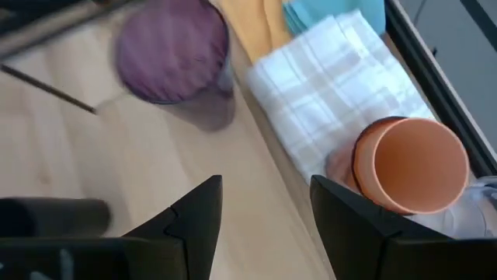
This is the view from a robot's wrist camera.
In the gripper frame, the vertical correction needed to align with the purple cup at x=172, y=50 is 5.3 centimeters up.
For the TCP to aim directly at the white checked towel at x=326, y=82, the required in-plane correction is 10.0 centimeters to the right and 1.1 centimeters up.
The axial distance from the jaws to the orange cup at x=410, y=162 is 11.7 centimeters.
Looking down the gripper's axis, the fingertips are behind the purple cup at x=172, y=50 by 10.7 centimeters.
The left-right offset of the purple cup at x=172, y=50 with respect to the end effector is 6.7 centimeters to the left.
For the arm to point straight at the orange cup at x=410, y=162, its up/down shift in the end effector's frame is 4.6 centimeters down.
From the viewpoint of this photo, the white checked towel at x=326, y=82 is 34.3 centimeters away.
